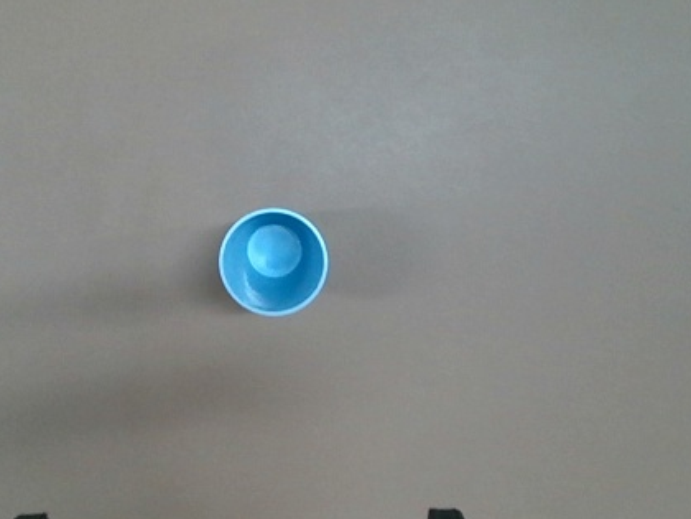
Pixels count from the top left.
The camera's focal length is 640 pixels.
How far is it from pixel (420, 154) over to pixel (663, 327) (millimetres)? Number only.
271
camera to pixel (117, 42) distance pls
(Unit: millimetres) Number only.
531
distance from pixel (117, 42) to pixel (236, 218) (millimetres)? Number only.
179
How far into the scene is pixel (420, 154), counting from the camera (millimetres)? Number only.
563
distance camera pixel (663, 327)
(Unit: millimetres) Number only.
598
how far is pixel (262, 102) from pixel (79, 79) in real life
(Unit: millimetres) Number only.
158
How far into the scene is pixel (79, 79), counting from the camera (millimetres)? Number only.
531
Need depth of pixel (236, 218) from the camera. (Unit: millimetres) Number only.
556
